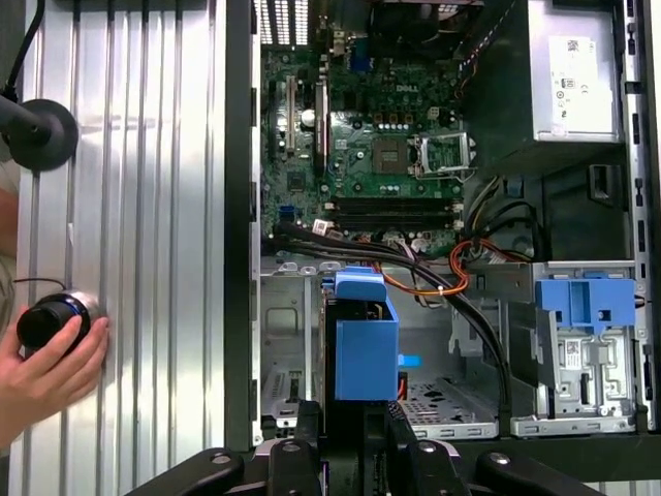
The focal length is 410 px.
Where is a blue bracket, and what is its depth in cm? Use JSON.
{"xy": [595, 304], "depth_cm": 33.1}
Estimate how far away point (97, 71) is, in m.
0.485
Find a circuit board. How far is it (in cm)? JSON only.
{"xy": [388, 102], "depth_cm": 48.8}
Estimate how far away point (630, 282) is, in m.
0.334
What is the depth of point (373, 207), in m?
0.475
